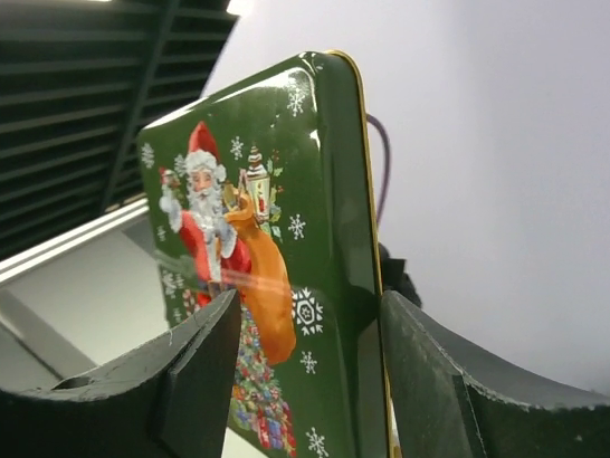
Between the spot at (529, 385) and the lid at (272, 275), the distance is 119 millimeters.
The 3D distance between the spot at (408, 170) and the spot at (22, 293) comes to 2609 millimeters.
The lid at (272, 275) sits 177 millimeters from the camera.
In this image, the depth of the spot at (126, 95) is roughly 2580 millimeters.
Between the spot at (529, 385) and the spot at (22, 293), the one more in the foreground is the spot at (529, 385).
Along the camera's viewing axis, the spot at (322, 371) is 160 millimeters out.
